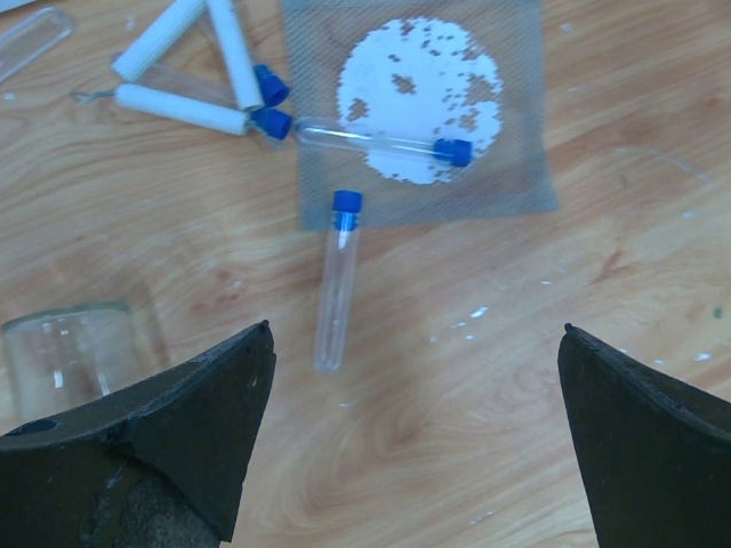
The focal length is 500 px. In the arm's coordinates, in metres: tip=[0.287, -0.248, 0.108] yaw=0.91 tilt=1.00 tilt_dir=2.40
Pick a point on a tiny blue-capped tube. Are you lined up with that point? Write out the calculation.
Tiny blue-capped tube: at (346, 202)
Where the gripper would land if lowered vertically: (392, 333)
Offset right in the picture ≈ -0.024 m
Offset up in the picture ≈ 0.059 m
Picture right, in the arm's axes = (cos(yaw), sin(yaw)) = (cos(0.91), sin(0.91)) = (0.614, 0.790)
Picture up, in the arm's axes = (-sin(yaw), cos(yaw)) = (-0.790, 0.614)
Move = offset right × picture right + offset up × picture up = -0.024 × (0.614, 0.790) + 0.059 × (-0.790, 0.614) = (-0.061, 0.017) m
Target = tip + move = (0.287, -0.248) + (-0.061, 0.017) = (0.226, -0.231) m
Distance to move = √((-0.061)² + 0.017²) = 0.063 m
Lined up (within 0.02 m)? 0.063 ≥ 0.02, so no
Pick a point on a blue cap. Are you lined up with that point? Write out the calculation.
Blue cap: at (450, 148)
Where the gripper would land if lowered vertically: (392, 333)
Offset right in the picture ≈ 0.025 m
Offset up in the picture ≈ 0.089 m
Picture right, in the arm's axes = (cos(yaw), sin(yaw)) = (cos(0.91), sin(0.91)) = (0.614, 0.790)
Picture up, in the arm's axes = (-sin(yaw), cos(yaw)) = (-0.790, 0.614)
Move = offset right × picture right + offset up × picture up = 0.025 × (0.614, 0.790) + 0.089 × (-0.790, 0.614) = (-0.055, 0.074) m
Target = tip + move = (0.287, -0.248) + (-0.055, 0.074) = (0.232, -0.174) m
Distance to move = √((-0.055)² + 0.074²) = 0.092 m
Lined up (within 0.02 m)? 0.092 ≥ 0.02, so no
